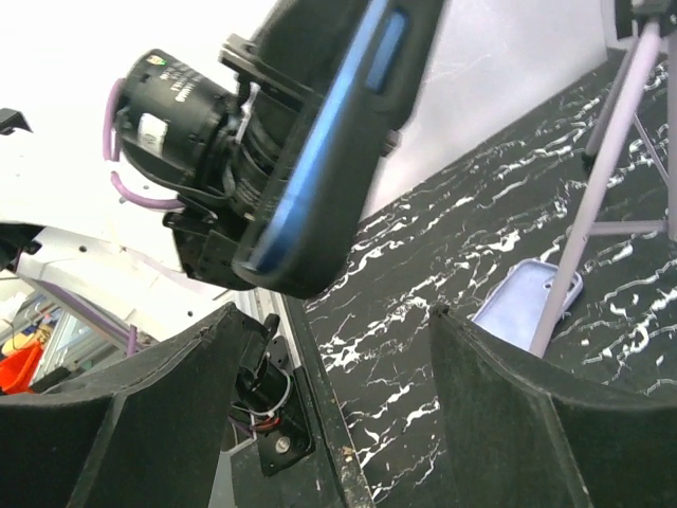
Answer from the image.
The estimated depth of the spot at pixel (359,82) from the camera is 82 mm.
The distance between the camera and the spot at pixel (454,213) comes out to 632 mm.
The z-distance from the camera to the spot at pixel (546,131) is 663 mm.
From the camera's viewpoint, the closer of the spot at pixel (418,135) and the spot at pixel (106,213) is the spot at pixel (106,213).
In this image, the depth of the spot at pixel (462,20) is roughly 669 mm.
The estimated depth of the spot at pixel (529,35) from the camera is 712 mm.
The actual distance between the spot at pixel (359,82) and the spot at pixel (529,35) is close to 792 mm.
